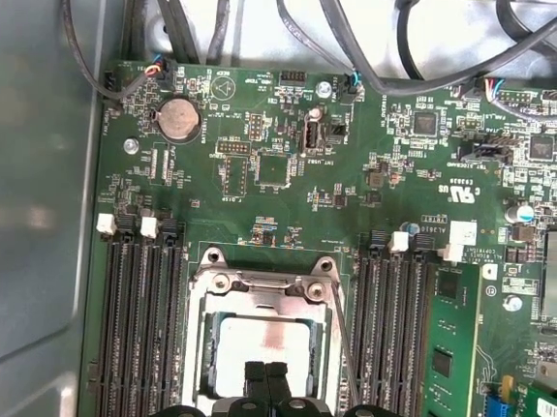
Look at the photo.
(1) If I'm looking through this camera, how far away is the round silver battery?
Solution: around 7.4 inches
(2) For a two-finger grasp, how wide is the round silver battery?
Solution: around 0.8 inches
